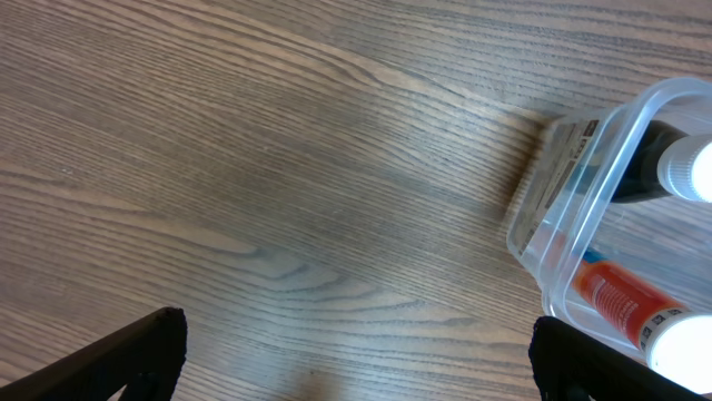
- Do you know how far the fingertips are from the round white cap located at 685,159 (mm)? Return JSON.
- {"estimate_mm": 165}
